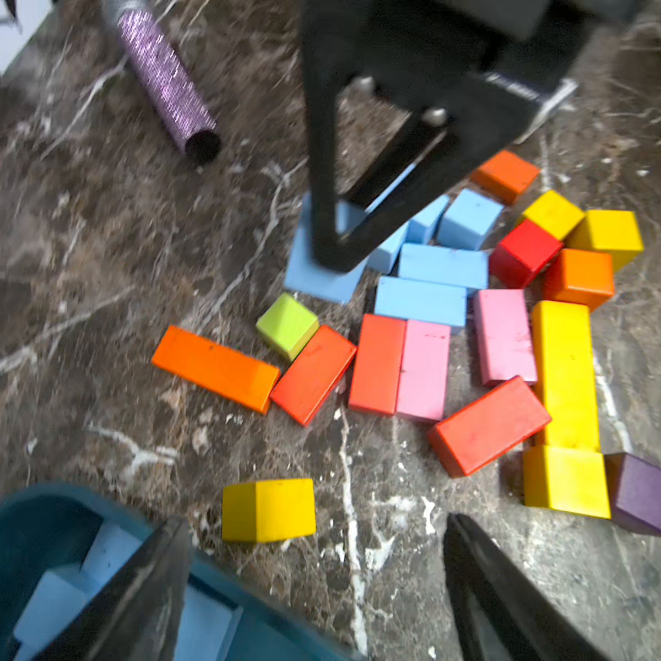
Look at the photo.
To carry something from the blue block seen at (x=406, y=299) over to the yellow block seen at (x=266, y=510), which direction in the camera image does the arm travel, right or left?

left

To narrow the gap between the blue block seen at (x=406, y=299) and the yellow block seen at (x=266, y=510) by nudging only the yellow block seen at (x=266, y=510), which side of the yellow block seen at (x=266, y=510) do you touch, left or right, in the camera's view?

left

